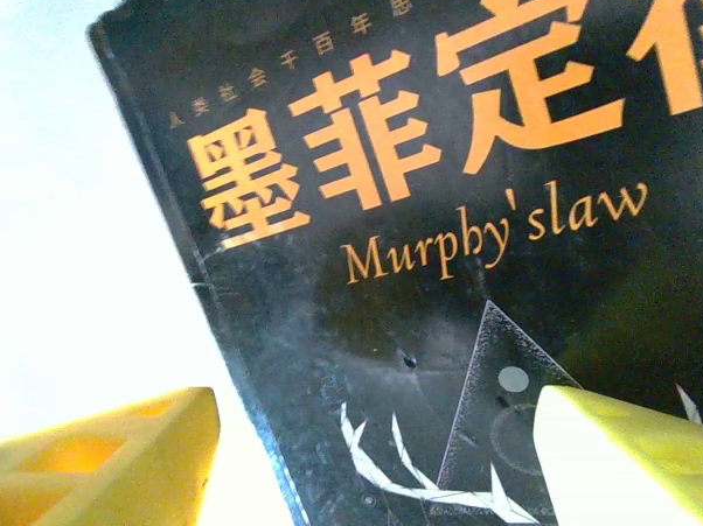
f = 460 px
Measured along the approach axis, the fingertips are short of the cover @ <450, 190> by 2cm.
Lining up the fingers on the cover @ <450, 190> means moving them 1cm to the right and 4cm up.
